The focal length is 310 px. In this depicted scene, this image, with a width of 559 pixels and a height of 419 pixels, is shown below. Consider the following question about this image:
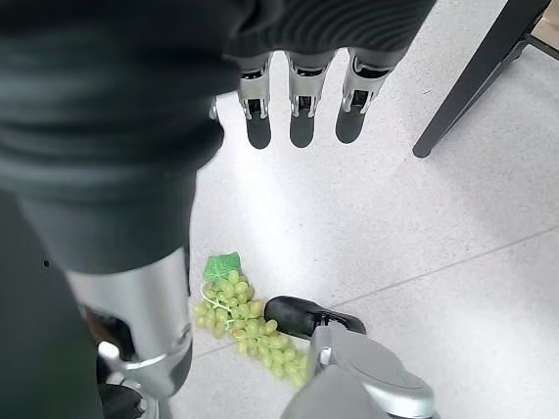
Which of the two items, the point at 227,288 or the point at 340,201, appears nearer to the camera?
the point at 227,288

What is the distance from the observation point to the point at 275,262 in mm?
594

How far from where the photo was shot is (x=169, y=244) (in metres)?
0.066

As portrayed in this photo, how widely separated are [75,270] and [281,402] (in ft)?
1.859

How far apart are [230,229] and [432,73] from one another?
20.24 inches

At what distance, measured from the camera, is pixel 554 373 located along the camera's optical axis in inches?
19.61

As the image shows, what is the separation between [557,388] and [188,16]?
0.699 meters

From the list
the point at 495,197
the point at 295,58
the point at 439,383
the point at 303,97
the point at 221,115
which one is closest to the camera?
the point at 295,58

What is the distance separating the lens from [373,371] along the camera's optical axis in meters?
0.302

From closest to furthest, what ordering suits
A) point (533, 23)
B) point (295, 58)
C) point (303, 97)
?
point (295, 58)
point (303, 97)
point (533, 23)

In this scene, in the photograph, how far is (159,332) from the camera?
7.5 centimetres

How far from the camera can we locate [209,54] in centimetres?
5.4

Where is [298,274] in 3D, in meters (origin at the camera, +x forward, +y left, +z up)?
(0.584, -0.035, -0.124)

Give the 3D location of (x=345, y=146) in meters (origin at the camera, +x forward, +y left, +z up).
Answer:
(0.639, -0.131, 0.127)

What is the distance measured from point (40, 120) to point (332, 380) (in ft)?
0.960

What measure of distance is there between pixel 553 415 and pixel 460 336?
0.167 meters

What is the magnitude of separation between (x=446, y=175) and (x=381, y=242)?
0.572ft

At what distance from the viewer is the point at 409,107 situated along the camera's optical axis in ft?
2.114

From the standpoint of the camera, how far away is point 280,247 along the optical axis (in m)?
0.601

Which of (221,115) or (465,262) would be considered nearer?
(465,262)

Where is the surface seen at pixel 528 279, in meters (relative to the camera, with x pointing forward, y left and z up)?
(0.538, -0.410, -0.117)

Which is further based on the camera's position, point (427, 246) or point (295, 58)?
point (427, 246)

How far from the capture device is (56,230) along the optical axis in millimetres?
56
